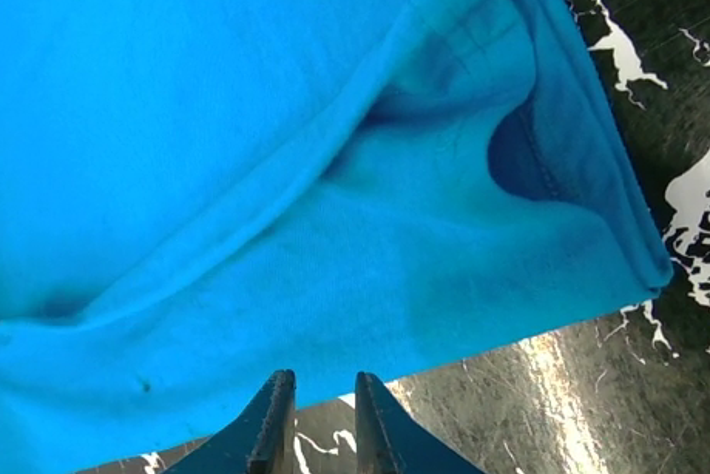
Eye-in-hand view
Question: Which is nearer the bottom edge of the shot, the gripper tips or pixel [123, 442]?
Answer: Pixel [123, 442]

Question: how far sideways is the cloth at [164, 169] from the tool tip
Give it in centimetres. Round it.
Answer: Left by 7 centimeters

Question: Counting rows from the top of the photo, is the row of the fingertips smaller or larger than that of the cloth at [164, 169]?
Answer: Larger

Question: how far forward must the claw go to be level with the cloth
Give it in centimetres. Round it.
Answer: Approx. 15 centimeters

